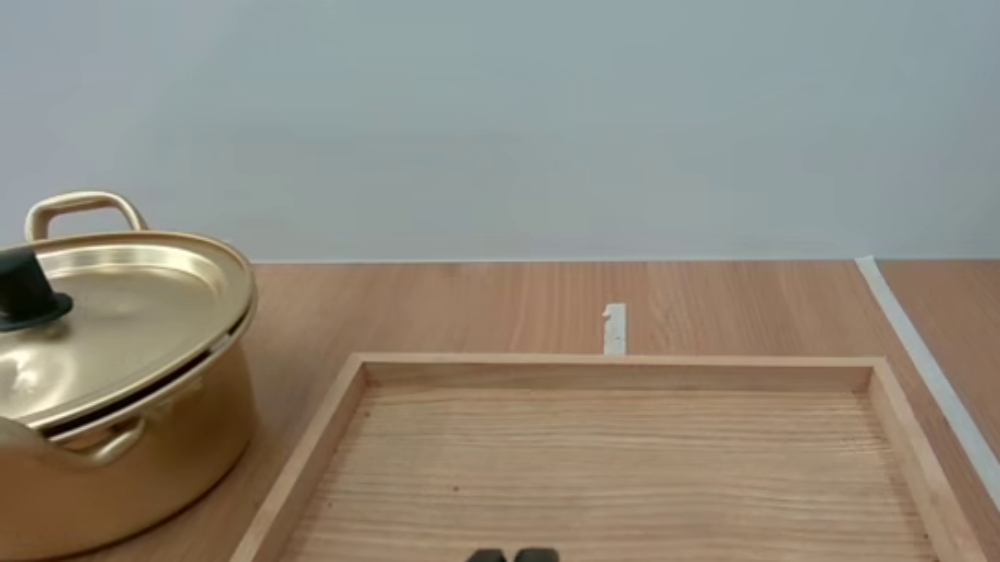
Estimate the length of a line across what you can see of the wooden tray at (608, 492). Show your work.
Actual size ≈ 25.9 cm
Edge pixels: (260, 509), (970, 531)
Apparent size = sqrt((970 - 260)^2 + (531 - 509)^2) = 710 px
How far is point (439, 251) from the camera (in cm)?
48.3
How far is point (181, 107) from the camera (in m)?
0.433
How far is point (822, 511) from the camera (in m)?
0.282
